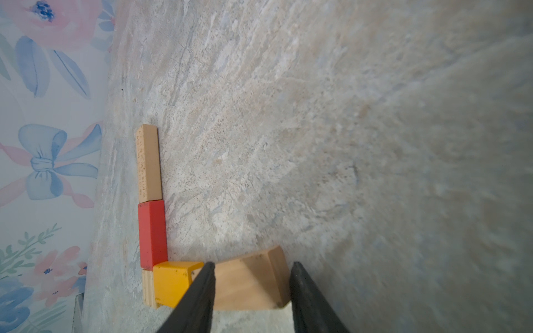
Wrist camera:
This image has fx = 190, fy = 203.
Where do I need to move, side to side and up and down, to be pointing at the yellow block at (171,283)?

Left by 6.7 centimetres, down by 5.6 centimetres

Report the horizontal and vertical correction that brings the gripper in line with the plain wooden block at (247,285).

Left by 0.4 centimetres, down by 0.9 centimetres

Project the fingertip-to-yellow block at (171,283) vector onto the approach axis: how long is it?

3.1 centimetres

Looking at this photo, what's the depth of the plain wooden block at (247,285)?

9.9 centimetres

